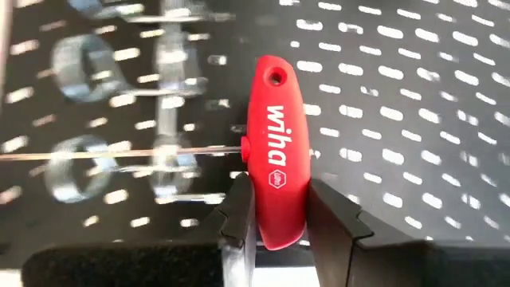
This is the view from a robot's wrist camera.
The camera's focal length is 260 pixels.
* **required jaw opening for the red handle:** 0.025 m
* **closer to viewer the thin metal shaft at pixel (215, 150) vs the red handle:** The red handle
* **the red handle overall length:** 0.075 m
